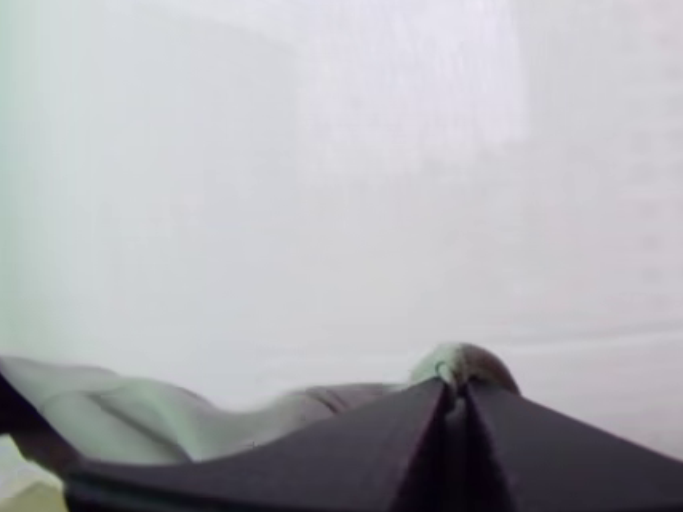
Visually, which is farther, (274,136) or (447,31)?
(274,136)

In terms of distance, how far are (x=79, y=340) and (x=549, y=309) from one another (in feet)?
1.895

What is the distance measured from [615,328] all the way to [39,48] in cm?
76.3

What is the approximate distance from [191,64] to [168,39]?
0.047 m

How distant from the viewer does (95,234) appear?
24.47 inches

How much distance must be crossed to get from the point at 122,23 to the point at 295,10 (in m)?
0.234

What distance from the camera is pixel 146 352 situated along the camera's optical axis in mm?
616

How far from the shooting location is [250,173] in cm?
52.1

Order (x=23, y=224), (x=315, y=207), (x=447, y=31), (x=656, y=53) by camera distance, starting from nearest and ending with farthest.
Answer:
(x=656, y=53), (x=447, y=31), (x=315, y=207), (x=23, y=224)

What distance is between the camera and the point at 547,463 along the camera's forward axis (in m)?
0.051

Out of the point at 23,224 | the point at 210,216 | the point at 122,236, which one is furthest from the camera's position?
the point at 23,224

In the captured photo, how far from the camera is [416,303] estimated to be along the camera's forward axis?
1.559 feet

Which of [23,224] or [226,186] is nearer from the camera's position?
[226,186]

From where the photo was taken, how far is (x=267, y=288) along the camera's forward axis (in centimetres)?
53.3

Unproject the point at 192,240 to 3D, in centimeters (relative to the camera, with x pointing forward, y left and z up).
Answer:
(56.1, 15.6, 1.5)

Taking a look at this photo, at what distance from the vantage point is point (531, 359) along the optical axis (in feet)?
1.450

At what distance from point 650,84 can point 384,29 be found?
0.228 metres

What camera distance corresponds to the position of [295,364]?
53.4 cm

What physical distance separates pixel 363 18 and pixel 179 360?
0.406 metres

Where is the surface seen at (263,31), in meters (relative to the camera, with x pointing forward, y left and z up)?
(0.493, 0.082, 0.212)

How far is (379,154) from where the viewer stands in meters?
0.467

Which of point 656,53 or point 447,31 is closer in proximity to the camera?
point 656,53

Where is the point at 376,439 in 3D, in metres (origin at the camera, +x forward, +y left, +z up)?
(0.065, -0.004, -0.023)
